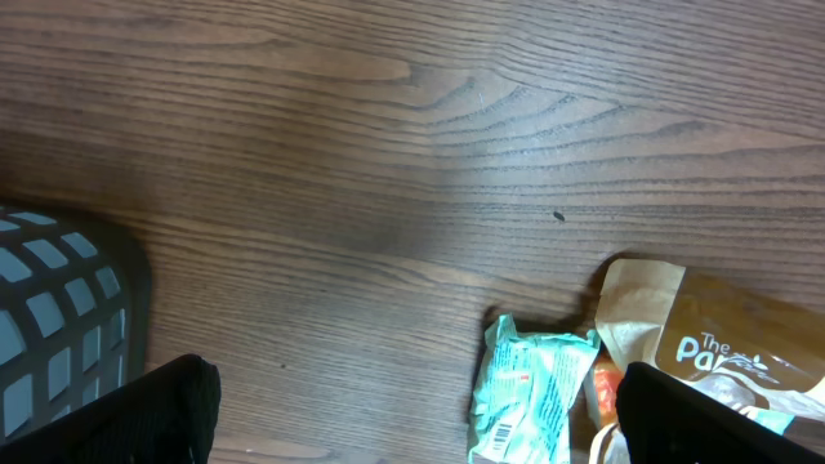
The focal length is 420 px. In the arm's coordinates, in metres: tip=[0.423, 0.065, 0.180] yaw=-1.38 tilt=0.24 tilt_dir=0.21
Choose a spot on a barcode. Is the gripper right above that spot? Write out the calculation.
Barcode: pixel (503, 433)
Going straight down, the gripper lands at: (414, 225)
Gap right in the image: about 0.063 m
Gap up in the image: about -0.141 m
Image right, in the arm's axes = (cos(yaw), sin(yaw)) = (cos(-1.38), sin(-1.38)) = (0.190, -0.982)
Image up, in the arm's axes = (-sin(yaw), cos(yaw)) = (0.982, 0.190)
Move = gap right * image right + gap up * image up = 0.063 * (0.190, -0.982) + (-0.141) * (0.982, 0.190) = (-0.126, -0.089) m
Goal = tip + move = (0.423, 0.065) + (-0.126, -0.089) = (0.297, -0.024) m
Length of the move = sqrt((-0.126)^2 + (-0.089)^2) = 0.154 m
Lined up (within 0.02 m)? 0.154 >= 0.02, so no
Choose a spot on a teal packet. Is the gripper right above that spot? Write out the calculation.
Teal packet: pixel (536, 365)
Going straight down, the gripper lands at: (414, 225)
Gap right in the image: about 0.080 m
Gap up in the image: about -0.084 m
Image right, in the arm's axes = (cos(yaw), sin(yaw)) = (cos(-1.38), sin(-1.38)) = (0.190, -0.982)
Image up, in the arm's axes = (-sin(yaw), cos(yaw)) = (0.982, 0.190)
Move = gap right * image right + gap up * image up = 0.080 * (0.190, -0.982) + (-0.084) * (0.982, 0.190) = (-0.067, -0.095) m
Goal = tip + move = (0.423, 0.065) + (-0.067, -0.095) = (0.356, -0.030) m
Length of the move = sqrt((-0.067)^2 + (-0.095)^2) = 0.116 m
Lined up (within 0.02 m)? 0.116 >= 0.02, so no
